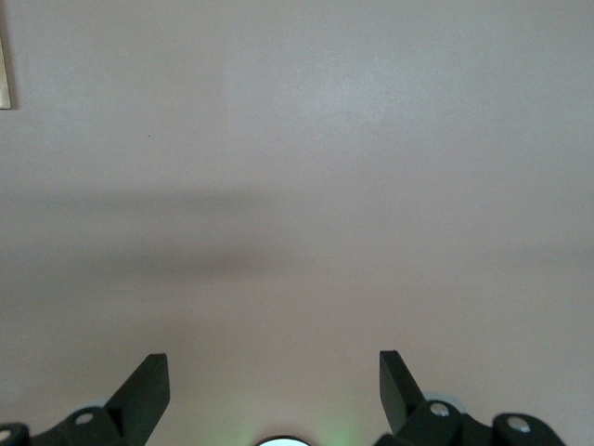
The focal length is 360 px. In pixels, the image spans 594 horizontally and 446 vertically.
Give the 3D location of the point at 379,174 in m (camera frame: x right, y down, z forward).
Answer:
(0.120, -0.076, 0.540)

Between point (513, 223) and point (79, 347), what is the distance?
28.76 inches

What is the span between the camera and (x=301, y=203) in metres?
0.544

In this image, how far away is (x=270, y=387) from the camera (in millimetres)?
619

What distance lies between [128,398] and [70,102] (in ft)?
1.686

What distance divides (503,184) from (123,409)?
0.589 meters

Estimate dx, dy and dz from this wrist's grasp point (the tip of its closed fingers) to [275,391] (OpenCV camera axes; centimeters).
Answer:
(-3.1, 23.0, 45.7)

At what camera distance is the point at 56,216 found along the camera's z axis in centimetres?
53.0

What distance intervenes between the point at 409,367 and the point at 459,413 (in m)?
0.577

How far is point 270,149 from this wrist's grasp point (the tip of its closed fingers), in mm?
399

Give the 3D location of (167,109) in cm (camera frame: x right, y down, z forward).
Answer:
(-18.5, -16.2, 50.3)

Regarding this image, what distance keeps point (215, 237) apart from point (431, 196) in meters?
0.336

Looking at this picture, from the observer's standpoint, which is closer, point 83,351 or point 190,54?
point 190,54

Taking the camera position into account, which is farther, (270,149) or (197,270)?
(197,270)

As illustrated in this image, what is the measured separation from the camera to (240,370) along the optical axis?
0.607 m

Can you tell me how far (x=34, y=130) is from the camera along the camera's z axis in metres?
0.500

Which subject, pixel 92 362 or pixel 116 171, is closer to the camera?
pixel 116 171

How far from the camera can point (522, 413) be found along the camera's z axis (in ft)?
2.158

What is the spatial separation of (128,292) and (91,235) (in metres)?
0.104

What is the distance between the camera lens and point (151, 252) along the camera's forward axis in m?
0.550

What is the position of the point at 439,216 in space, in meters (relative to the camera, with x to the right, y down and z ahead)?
(0.219, -0.013, 0.560)

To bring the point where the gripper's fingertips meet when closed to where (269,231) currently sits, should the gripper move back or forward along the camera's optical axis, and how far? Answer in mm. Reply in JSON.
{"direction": "forward", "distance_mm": 388}

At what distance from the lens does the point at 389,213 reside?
0.555 meters

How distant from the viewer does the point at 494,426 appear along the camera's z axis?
0.321 ft

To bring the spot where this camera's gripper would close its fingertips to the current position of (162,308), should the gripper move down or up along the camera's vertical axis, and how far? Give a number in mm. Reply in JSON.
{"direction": "down", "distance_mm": 74}
